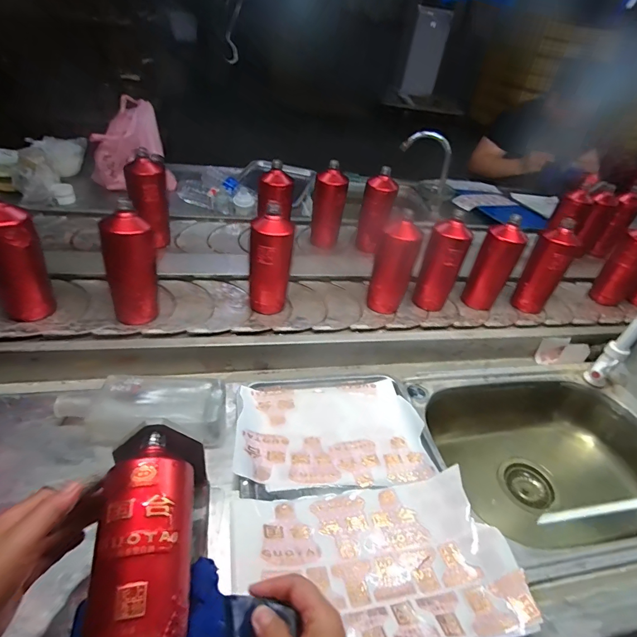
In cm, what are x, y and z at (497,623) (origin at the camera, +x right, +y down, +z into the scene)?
(18.5, 31.5, 40.2)

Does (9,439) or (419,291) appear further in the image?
(419,291)

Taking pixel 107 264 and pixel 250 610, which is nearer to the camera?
pixel 250 610

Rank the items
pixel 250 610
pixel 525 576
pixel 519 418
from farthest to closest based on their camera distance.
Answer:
1. pixel 519 418
2. pixel 525 576
3. pixel 250 610

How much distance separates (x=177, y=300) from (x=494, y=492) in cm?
69.5

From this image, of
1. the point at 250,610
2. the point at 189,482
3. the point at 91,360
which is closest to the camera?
the point at 250,610

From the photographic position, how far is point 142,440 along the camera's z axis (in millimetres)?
415

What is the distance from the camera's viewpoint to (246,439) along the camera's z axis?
0.547m

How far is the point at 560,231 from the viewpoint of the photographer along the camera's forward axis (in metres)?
0.836

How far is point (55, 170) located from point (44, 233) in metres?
0.350

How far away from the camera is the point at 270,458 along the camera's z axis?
0.542m

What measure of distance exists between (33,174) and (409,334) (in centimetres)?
113.2

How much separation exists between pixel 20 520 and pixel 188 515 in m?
0.132

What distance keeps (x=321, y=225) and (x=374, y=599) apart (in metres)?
0.802

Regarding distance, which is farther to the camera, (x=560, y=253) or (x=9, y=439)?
(x=560, y=253)

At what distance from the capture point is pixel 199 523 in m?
0.456

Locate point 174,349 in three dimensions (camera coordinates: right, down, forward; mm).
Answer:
(-244, 53, 662)

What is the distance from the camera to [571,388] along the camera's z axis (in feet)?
2.491

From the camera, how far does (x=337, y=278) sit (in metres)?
0.916

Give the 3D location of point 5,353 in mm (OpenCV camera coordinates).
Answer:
(-464, 52, 578)

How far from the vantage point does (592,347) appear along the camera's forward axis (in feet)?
2.697

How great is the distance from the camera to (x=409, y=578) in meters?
0.442

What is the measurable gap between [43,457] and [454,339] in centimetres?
69.0
